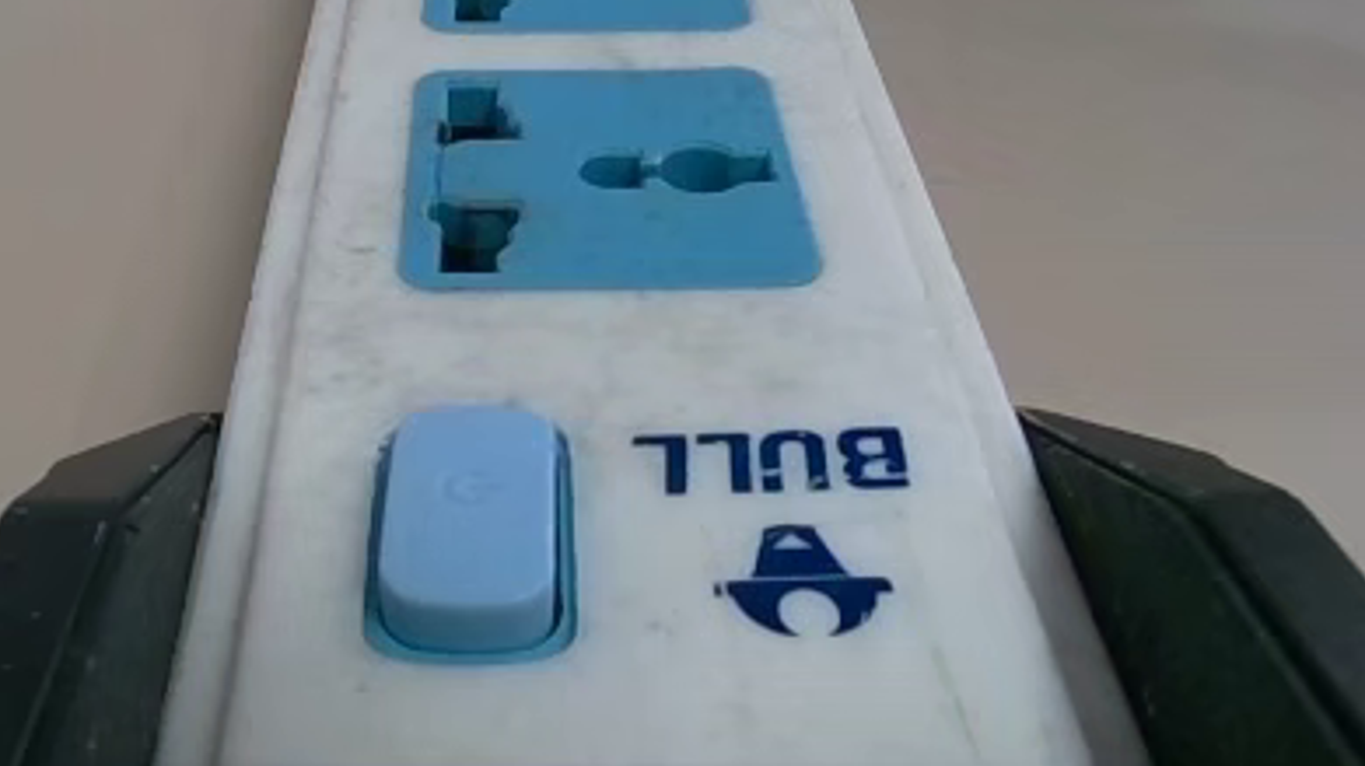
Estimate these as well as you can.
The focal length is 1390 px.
[request] Would the claim that the power strip is smaller than the blue switch be incorrect for the real objects?
Options: yes | no
[reply] yes
[request] To photograph it on a seamless paper sweep, which of the blue switch or the power strip would need the shorter sheet?
Options: the blue switch | the power strip
[reply] the blue switch
